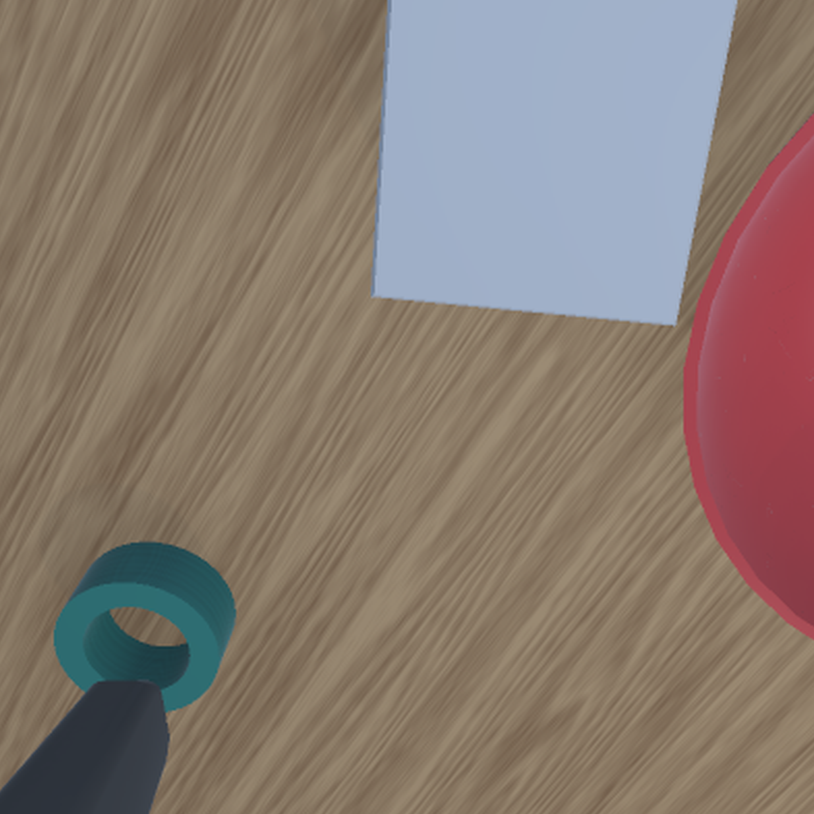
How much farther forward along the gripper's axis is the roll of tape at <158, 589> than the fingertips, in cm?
14.0 cm
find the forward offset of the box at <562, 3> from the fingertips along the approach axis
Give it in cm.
9.7 cm
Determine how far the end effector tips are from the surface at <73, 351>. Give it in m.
0.199 m
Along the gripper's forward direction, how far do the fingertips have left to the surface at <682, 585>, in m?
0.157 m
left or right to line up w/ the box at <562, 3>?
Right
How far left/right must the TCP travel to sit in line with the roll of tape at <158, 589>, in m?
Left: 0.094 m
